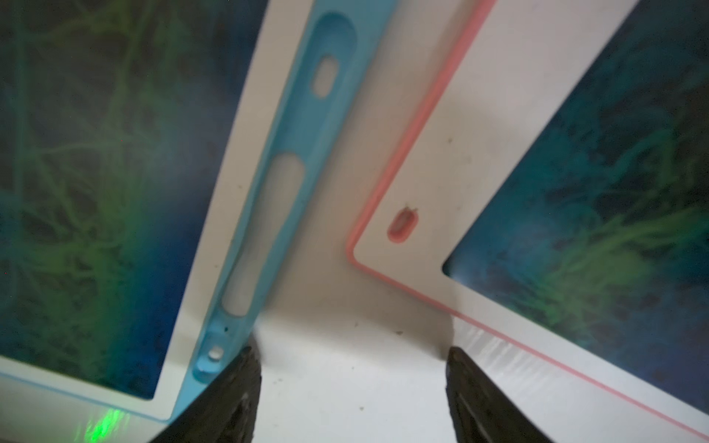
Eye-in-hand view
How far would I have to move to get from the surface at (627, 222) to the surface at (512, 142) in a straight line (centimetres)?
Answer: 4.6
Roughly how far is the table seen at (353, 383) from the surface at (510, 121) in the actual scene (centimetres)?
Answer: 10.5
what depth is the table seen at (353, 383) at
Measure in centimetres.
Answer: 10.4
Along the viewing direction, how far away is the surface at (582, 188) (centimetres)?
Answer: 7.1
